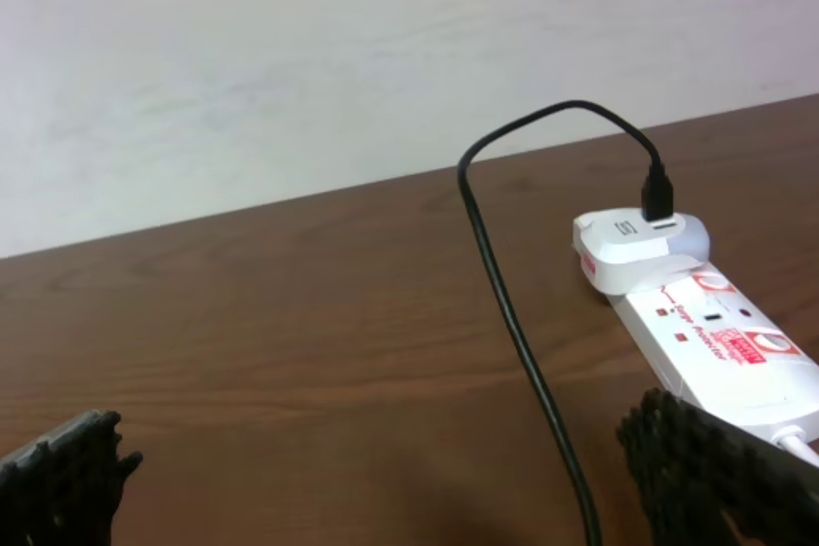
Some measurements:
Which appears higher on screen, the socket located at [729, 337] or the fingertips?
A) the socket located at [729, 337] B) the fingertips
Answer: A) the socket located at [729, 337]
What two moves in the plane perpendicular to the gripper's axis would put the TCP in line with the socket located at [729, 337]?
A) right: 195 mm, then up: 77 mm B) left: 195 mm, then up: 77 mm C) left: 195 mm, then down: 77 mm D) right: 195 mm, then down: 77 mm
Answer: D) right: 195 mm, then down: 77 mm
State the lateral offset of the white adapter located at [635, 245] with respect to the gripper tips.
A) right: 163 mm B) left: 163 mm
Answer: A) right: 163 mm
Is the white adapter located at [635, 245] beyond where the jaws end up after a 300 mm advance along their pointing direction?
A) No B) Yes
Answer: A) No
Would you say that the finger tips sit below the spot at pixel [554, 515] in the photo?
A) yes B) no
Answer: B) no
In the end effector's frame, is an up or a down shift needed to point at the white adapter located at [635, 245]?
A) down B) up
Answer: A) down
